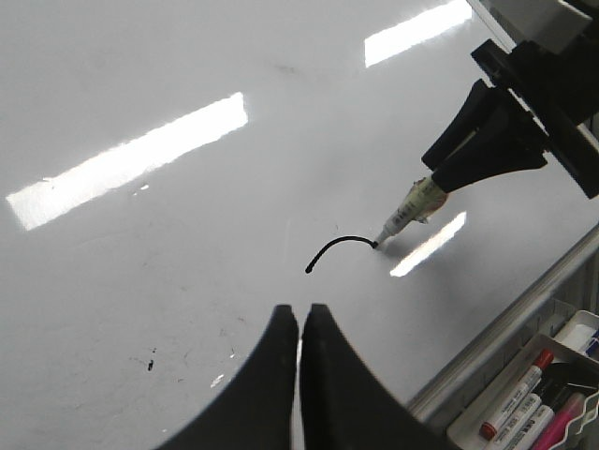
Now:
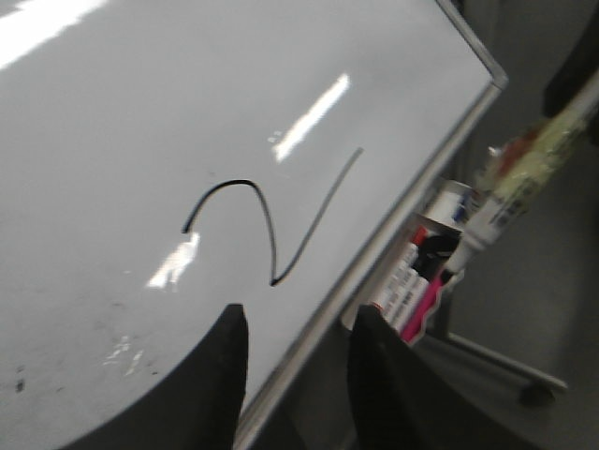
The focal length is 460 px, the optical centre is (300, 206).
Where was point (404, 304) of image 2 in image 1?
[524, 431]
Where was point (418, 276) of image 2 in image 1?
[542, 403]
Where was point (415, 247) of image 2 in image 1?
[538, 370]
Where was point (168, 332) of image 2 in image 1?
hidden
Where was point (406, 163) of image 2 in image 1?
[531, 262]
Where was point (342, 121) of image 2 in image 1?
[465, 209]
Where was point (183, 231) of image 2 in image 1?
[307, 270]
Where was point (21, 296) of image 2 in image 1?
[170, 290]
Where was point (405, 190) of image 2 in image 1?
[529, 289]
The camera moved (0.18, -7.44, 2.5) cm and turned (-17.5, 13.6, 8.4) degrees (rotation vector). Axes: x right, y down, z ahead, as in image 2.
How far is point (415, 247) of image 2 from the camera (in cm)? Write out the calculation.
Match in image 1: (538, 370)
Lens distortion: small
With the camera's turn undone = (538, 370) rotated by (17.5, -13.6, -8.4) degrees = (414, 192)
Parallax in y = 192 - 247 = -55 px
Pixels from centre = 192 - 206 = -14 px
Depth = (focal length * move down - pixels from centre * move ahead) / parallax = (460 * (-7.44) - (-14) * 2.5) / (-55) = (-3422.4 - (-35)) / (-55) = -3387.4 / (-55) = 61.6 cm
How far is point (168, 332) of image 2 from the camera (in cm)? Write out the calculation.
Match in image 1: hidden, so can't triangulate
Depth: about 32.0 cm
